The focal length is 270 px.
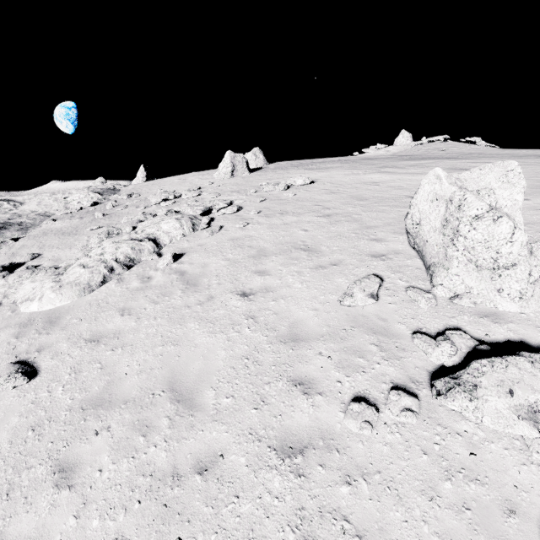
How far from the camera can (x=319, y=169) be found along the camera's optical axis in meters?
23.2

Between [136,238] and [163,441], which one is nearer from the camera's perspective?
[163,441]

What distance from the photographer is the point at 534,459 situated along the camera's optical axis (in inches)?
142

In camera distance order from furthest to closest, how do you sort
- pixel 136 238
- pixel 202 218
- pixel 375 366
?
pixel 202 218 → pixel 136 238 → pixel 375 366

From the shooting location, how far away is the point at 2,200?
22156mm

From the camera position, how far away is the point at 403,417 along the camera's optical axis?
418 cm

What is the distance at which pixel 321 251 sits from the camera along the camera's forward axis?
9.27 meters

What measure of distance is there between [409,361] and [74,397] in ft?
22.3

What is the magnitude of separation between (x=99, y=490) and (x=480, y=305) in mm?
7953

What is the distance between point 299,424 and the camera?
445 centimetres

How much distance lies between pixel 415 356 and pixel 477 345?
1075 mm

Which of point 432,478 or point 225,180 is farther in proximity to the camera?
point 225,180

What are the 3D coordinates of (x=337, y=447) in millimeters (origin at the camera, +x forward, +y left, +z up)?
(4090, -1016, -2690)

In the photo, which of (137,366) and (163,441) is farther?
(137,366)

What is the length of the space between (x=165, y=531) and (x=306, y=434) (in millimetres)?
2254

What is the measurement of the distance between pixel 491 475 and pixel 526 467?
1.58ft

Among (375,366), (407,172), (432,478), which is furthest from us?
(407,172)

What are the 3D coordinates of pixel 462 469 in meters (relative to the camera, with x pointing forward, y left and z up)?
(3.65, -2.60, -2.69)

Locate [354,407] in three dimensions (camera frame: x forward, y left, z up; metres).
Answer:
(4.41, -1.39, -2.25)

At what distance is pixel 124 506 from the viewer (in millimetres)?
3875

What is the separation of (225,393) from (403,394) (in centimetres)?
315

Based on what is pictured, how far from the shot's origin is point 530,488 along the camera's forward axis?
3387 mm

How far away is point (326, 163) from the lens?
26.3 metres
